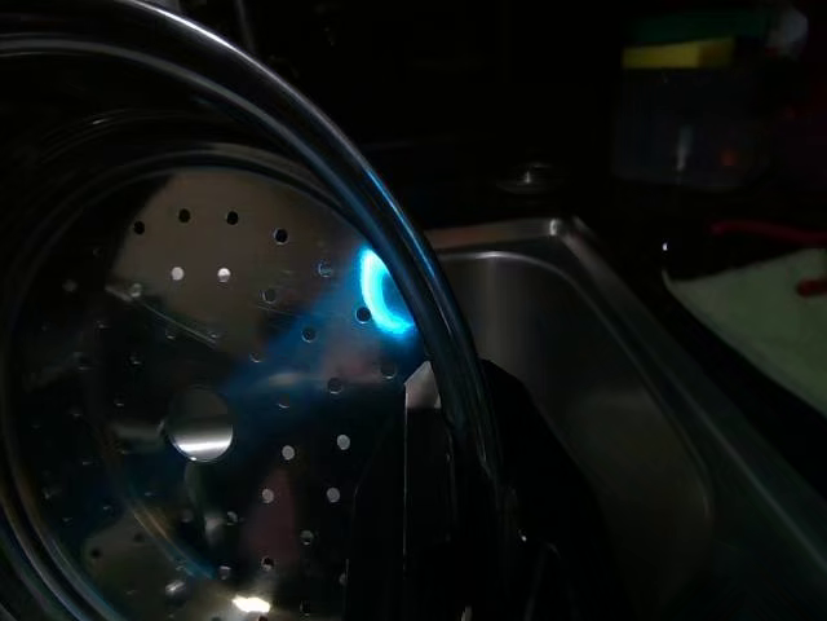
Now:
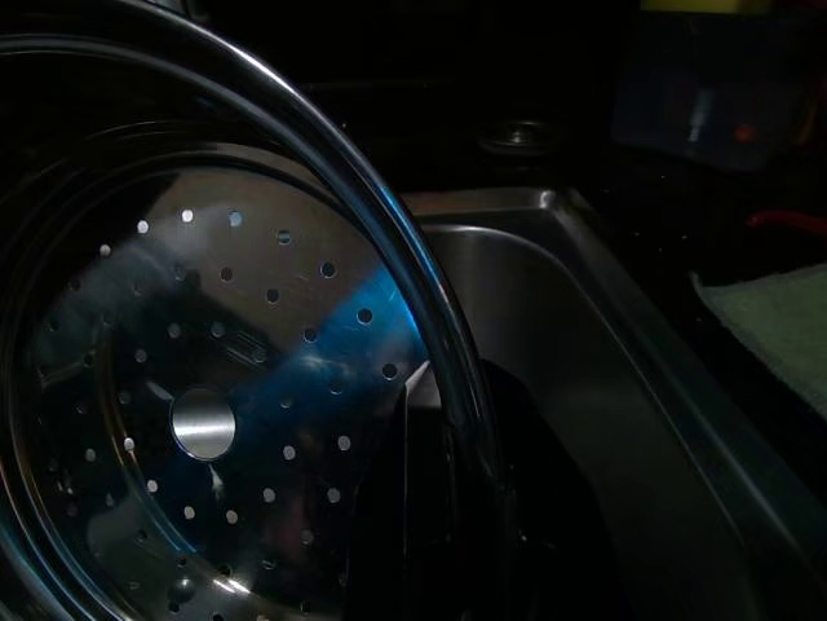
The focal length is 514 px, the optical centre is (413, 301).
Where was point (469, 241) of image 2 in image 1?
[489, 266]
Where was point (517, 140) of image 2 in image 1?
[528, 180]
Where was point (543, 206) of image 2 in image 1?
[552, 233]
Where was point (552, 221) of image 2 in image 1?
[561, 246]
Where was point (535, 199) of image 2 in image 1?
[545, 228]
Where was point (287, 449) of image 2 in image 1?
moved
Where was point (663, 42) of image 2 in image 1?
[645, 90]
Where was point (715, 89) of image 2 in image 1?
[692, 126]
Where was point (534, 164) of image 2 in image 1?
[543, 199]
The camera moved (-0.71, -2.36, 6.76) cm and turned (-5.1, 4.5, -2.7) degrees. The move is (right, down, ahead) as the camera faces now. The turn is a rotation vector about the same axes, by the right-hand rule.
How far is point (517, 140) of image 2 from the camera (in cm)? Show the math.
Match in image 1: (528, 180)
Lens distortion: small
With the camera's turn undone = (528, 180) rotated by (5.1, -4.5, 2.7) degrees = (495, 137)
Shift in x = 495 - 517 = -22 px
Pixels from centre = 495 - 413 = 82 px
Depth = (focal length · move right - pixels from centre · move ahead) / shift = (514 · (-0.71) - 82 · 6.76) / (-22) = (-364.94 - 554.32) / (-22) = -919.26 / (-22) = 41.8 cm
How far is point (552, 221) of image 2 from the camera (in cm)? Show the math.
Match in image 1: (561, 246)
Lens distortion: small
With the camera's turn undone = (561, 246) rotated by (5.1, -4.5, 2.7) degrees = (523, 207)
Shift in x = 523 - 552 = -29 px
Pixels from centre = 523 - 413 = 110 px
Depth = (focal length · move right - pixels from centre · move ahead) / shift = (514 · (-0.71) - 110 · 6.76) / (-29) = (-364.94 - 743.6) / (-29) = -1108.54 / (-29) = 38.2 cm
